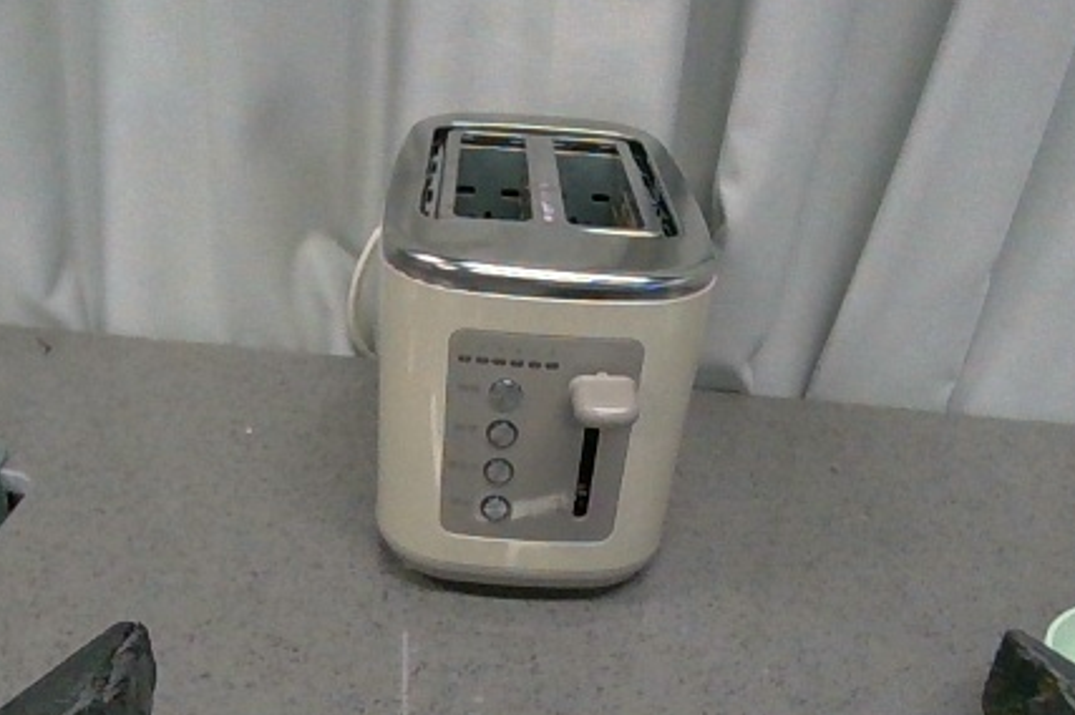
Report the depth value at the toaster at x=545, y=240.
approx. 432 mm

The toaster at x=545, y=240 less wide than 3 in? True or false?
false

